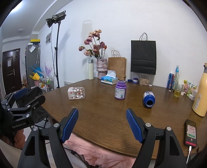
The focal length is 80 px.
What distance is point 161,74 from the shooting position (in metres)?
0.666

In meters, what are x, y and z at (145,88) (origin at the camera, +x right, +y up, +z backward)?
(0.382, -0.008, -0.629)

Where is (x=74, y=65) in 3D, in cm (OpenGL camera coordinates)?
(-46.5, 36.8, -122.0)

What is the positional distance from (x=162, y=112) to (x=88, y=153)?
1.222 ft

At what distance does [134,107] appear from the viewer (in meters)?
0.347

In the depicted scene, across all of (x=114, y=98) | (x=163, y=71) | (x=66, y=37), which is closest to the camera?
(x=114, y=98)

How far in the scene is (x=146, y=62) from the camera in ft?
2.010

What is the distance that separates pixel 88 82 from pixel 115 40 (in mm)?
577

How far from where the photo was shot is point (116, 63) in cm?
83.2

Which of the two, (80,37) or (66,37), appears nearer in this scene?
(80,37)

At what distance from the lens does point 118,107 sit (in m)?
0.355

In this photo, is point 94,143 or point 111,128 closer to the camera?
point 94,143

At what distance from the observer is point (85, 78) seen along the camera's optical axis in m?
1.173

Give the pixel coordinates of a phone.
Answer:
(190,133)

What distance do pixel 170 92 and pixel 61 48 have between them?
1.809m

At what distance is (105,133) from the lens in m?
0.211

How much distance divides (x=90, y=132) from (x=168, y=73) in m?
0.894

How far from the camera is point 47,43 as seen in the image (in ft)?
5.005
